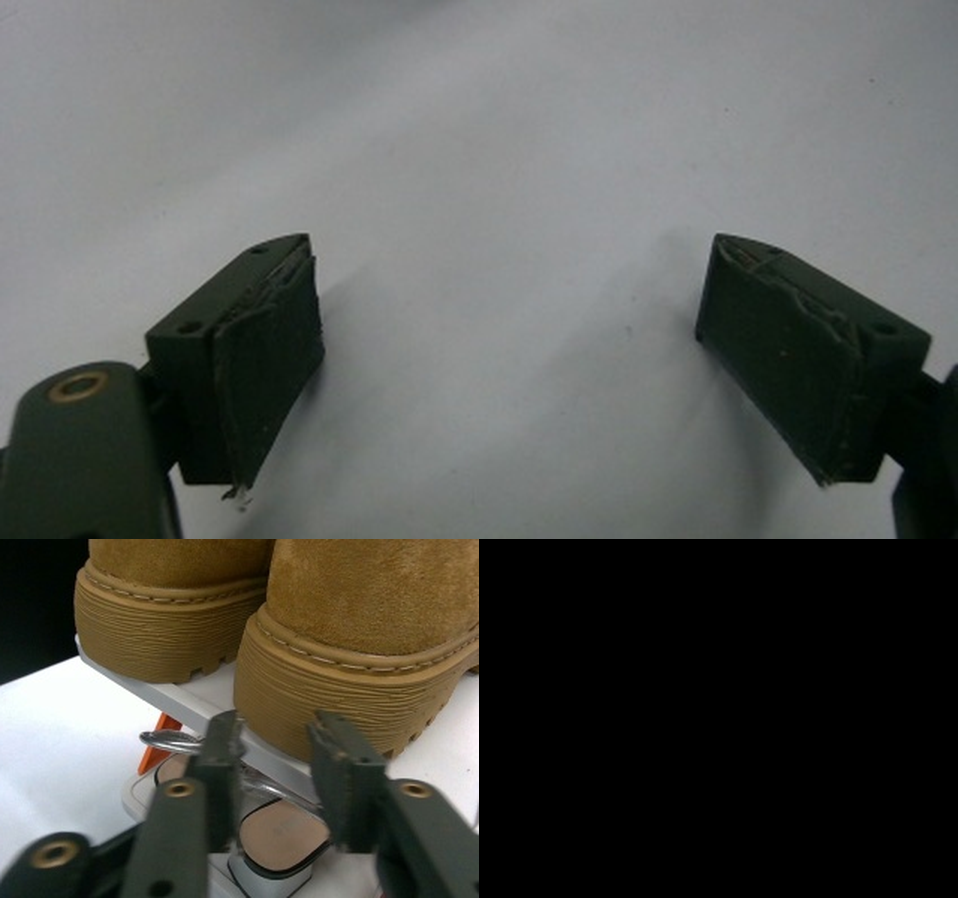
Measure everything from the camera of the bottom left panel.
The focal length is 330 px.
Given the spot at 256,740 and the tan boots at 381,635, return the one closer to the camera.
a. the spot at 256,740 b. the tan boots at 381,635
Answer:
b. the tan boots at 381,635
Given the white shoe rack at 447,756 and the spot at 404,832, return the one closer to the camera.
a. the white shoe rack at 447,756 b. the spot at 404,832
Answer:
b. the spot at 404,832
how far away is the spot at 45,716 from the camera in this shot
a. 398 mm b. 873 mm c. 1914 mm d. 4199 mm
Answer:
a. 398 mm
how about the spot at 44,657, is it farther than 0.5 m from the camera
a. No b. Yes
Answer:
b. Yes
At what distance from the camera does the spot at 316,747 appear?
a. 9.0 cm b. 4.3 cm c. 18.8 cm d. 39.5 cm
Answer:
a. 9.0 cm
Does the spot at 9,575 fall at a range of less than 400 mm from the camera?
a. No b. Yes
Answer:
a. No
